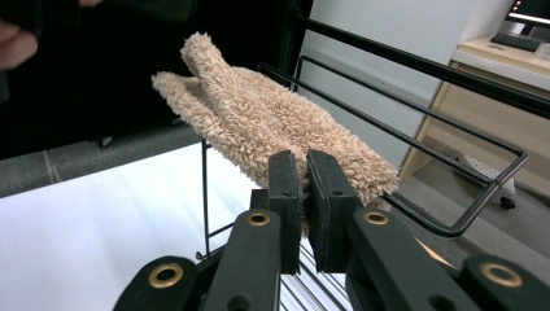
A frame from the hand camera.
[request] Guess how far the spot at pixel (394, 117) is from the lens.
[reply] Approx. 141.5 centimeters.
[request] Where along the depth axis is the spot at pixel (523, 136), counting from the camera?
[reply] Approx. 107.2 centimeters.
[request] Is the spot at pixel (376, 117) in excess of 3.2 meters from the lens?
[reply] Nope.
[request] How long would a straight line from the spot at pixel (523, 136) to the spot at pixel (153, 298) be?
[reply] Approx. 141.6 centimeters.
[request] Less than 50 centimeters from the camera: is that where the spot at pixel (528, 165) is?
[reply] Nope.
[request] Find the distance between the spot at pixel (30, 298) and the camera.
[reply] Approx. 31.1 centimeters.
